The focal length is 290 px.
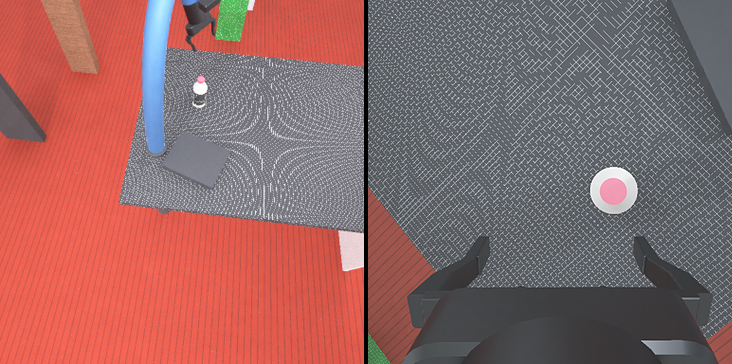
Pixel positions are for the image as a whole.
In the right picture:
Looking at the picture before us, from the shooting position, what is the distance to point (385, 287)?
4.804ft

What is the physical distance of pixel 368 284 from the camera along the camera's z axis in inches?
58.49

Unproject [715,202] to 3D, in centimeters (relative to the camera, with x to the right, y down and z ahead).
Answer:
(25.5, 3.1, 42.1)

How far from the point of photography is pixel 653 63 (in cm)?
44.4

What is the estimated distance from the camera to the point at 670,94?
0.438 metres

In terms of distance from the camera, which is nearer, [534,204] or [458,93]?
[534,204]

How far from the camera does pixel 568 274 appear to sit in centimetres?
47.3

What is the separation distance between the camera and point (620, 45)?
0.456 m

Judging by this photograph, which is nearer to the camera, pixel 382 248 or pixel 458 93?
pixel 458 93

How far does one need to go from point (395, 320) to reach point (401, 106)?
1307 millimetres

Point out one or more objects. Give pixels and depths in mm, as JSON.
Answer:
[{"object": "bottle", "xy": [614, 190], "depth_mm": 312}]

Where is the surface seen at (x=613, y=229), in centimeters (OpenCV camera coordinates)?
(10.3, 7.7, 45.7)

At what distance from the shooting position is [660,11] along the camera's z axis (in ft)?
1.452

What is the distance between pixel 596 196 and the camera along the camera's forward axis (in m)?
0.347

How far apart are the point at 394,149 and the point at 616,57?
432mm

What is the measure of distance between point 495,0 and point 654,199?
1.434 feet

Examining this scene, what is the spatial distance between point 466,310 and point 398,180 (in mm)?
511

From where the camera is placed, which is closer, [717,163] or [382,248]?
[717,163]
